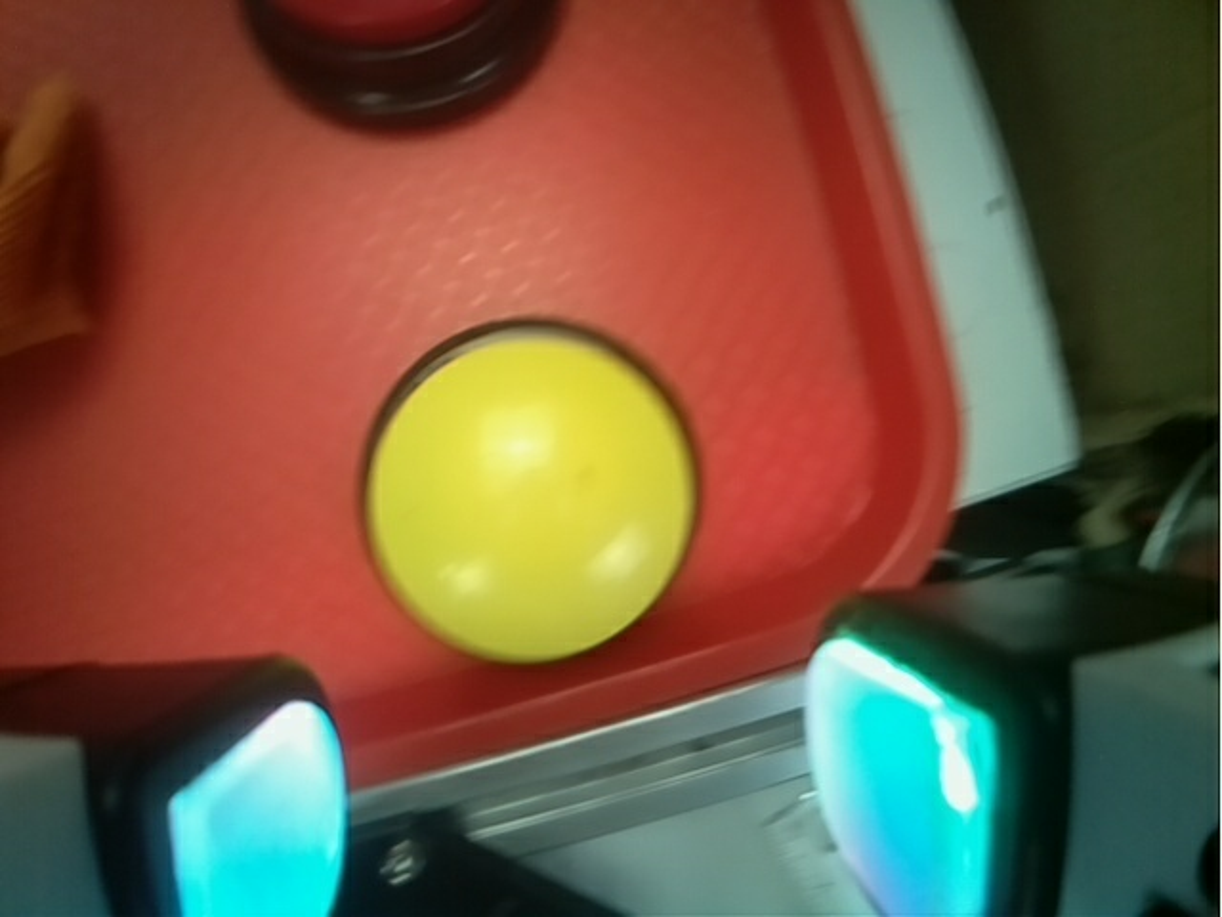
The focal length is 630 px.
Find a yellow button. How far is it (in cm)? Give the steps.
Pixel: (531, 486)
Opposite edges: (442, 637), (618, 356)
Apparent size = √((618 - 442)² + (637 - 356)²) = 332 px
Physical size ≈ 7.5 cm
Distance = focal length × physical size / apparent size = 630 × 7.5 / 332 = 14.2 cm
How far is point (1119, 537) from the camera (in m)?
0.157
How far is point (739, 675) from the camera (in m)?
0.163
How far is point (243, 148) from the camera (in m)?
0.165
